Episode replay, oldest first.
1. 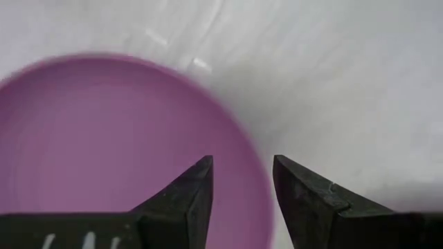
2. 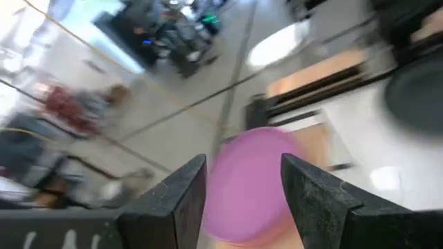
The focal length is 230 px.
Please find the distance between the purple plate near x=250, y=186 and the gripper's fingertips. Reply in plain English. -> It's 9.8 in.
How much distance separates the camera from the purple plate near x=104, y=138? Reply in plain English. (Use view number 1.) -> It's 6.3 in away.
